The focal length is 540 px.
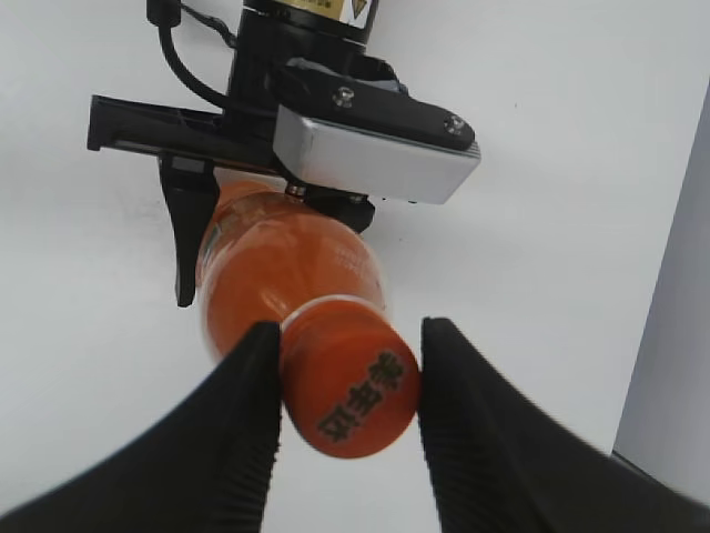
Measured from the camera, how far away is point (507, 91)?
37.5 cm

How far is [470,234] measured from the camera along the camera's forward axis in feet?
1.26

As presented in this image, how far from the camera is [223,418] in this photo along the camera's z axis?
0.08m

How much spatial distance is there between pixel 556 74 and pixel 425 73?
100mm

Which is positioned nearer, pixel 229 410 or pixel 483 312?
pixel 229 410

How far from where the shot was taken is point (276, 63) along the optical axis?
216 millimetres

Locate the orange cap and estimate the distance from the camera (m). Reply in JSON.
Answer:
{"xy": [353, 395], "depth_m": 0.110}

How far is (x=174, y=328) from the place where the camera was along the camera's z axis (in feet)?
1.09

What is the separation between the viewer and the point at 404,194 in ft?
0.64

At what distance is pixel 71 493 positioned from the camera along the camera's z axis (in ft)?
0.20

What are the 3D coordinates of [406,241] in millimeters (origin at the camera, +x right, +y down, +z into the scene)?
(33, -5, 370)

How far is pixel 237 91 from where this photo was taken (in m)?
0.22

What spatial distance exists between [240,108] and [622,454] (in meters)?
0.56

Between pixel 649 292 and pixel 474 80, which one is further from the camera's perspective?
pixel 649 292

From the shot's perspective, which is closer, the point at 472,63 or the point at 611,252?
the point at 472,63

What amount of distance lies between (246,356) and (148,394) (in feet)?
0.88

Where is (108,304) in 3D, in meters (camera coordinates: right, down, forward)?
(-0.146, 0.032, 0.319)

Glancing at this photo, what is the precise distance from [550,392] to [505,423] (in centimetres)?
38.0
